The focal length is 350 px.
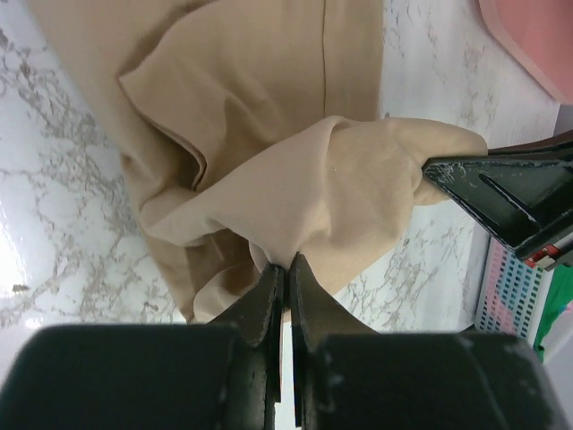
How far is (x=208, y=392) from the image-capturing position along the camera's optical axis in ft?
0.099

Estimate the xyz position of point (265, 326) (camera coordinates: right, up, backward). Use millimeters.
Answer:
(-6, -23, -75)

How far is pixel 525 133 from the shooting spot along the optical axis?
52.6 cm

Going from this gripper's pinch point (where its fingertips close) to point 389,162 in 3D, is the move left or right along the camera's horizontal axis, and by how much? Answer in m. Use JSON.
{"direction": "right", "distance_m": 0.060}

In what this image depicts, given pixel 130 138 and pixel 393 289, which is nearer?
pixel 130 138

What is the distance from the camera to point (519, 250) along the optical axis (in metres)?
0.225

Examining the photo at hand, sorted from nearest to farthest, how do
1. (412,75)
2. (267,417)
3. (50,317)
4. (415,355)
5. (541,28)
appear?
(415,355)
(267,417)
(50,317)
(412,75)
(541,28)

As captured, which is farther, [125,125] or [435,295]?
[435,295]

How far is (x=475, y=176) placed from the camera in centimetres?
22.9

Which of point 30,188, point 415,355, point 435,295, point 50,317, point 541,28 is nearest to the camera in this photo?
point 415,355

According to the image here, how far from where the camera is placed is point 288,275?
11.9 centimetres

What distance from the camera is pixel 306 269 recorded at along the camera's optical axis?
0.400 ft

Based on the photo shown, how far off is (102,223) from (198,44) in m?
0.138

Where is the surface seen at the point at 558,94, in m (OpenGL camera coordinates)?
(0.387, 0.177, -0.503)

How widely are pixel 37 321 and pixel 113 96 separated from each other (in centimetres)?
16.1

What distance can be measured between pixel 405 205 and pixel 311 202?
3.14 inches

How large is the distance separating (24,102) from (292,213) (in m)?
0.173

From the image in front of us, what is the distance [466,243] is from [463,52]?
0.273 metres

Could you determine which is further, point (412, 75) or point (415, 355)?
point (412, 75)

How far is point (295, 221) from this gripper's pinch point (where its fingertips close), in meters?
0.017

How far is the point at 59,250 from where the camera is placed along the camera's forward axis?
232 millimetres

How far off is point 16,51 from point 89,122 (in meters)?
0.048

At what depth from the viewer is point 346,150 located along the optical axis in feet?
0.643

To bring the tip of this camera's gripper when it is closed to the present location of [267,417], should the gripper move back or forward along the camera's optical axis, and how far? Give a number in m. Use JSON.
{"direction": "back", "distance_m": 0.080}

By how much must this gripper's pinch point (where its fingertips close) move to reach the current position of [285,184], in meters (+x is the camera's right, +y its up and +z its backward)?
(-0.001, 0.034, -0.014)

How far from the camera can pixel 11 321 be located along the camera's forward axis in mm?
229

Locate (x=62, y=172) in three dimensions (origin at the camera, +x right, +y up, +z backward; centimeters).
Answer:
(-14.5, 2.8, -21.9)
